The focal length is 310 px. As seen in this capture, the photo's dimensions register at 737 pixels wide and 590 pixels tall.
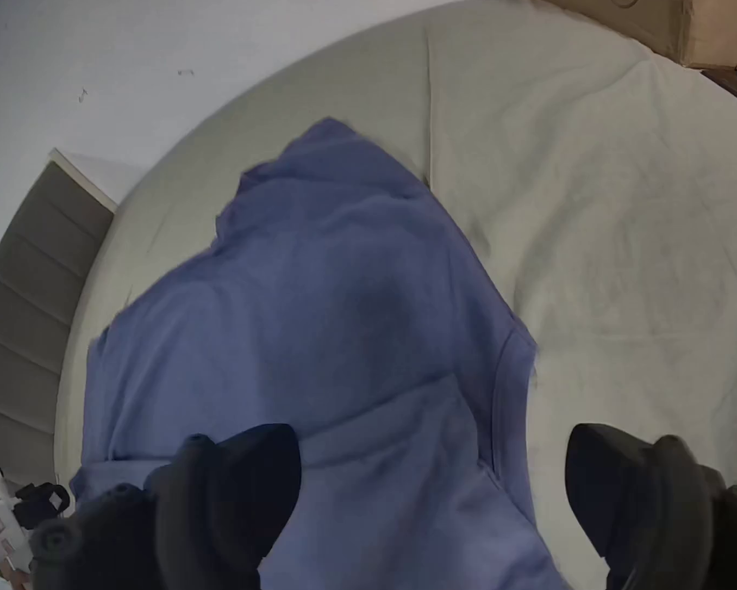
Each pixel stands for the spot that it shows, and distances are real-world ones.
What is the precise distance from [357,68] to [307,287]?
440mm

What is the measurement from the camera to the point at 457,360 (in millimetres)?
166

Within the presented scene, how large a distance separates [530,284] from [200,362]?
0.282 m

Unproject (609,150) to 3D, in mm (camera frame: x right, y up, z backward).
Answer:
(191, 122, -180)

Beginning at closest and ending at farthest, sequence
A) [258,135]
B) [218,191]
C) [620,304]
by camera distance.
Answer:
[620,304] < [218,191] < [258,135]

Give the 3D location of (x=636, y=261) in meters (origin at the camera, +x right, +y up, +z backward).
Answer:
(0.165, 0.021, -0.141)

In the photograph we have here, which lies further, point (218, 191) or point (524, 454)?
point (218, 191)

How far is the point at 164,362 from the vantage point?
0.962 ft

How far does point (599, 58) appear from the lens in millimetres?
238

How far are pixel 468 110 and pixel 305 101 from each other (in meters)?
0.306

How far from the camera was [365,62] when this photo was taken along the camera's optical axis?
17.59 inches

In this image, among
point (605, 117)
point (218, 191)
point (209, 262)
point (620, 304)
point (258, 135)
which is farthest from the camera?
point (258, 135)

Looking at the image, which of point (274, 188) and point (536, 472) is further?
point (274, 188)

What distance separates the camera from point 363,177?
25.2 centimetres

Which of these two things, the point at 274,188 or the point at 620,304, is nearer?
the point at 620,304

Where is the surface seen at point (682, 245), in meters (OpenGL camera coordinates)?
(0.204, 0.034, -0.128)

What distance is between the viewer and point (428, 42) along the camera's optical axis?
0.408m

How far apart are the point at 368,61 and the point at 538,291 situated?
0.510m

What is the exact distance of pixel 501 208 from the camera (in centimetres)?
19.9

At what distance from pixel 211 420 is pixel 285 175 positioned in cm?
23.5

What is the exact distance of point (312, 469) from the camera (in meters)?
0.177

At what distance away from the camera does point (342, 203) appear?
0.808 ft

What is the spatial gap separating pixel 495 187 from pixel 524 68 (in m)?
0.220
